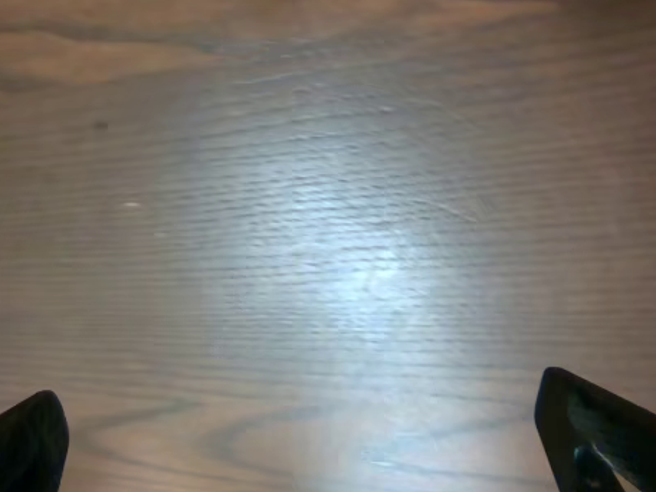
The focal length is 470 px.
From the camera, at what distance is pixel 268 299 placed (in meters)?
0.22

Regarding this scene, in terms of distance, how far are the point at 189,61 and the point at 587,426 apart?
0.16 meters

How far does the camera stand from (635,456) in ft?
0.24

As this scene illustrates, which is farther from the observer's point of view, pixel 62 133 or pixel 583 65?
pixel 62 133

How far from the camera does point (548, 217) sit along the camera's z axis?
7.21 inches

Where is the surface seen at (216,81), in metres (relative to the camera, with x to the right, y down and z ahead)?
(-0.040, -0.060, 0.166)

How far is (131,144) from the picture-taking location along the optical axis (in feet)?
0.59

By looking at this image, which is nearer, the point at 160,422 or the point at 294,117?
the point at 294,117

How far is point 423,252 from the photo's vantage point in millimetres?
196

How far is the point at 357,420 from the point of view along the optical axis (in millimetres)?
255

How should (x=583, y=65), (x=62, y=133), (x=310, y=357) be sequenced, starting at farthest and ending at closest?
(x=310, y=357) > (x=62, y=133) > (x=583, y=65)

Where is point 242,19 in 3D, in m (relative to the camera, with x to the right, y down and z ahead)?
(-0.029, -0.076, 0.155)

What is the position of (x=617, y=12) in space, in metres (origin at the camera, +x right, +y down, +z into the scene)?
(0.086, -0.070, 0.147)

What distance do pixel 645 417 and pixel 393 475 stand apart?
23.1cm

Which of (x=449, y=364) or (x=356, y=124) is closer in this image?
(x=356, y=124)

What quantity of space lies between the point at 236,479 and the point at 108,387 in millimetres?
104

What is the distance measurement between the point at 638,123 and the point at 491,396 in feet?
0.45

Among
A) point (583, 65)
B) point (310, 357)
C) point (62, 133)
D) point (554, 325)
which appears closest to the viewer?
point (583, 65)

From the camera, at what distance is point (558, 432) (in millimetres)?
91

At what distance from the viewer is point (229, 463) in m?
0.29

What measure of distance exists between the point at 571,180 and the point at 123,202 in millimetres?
178

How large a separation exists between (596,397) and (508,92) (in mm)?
112

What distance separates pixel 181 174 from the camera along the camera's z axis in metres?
0.19
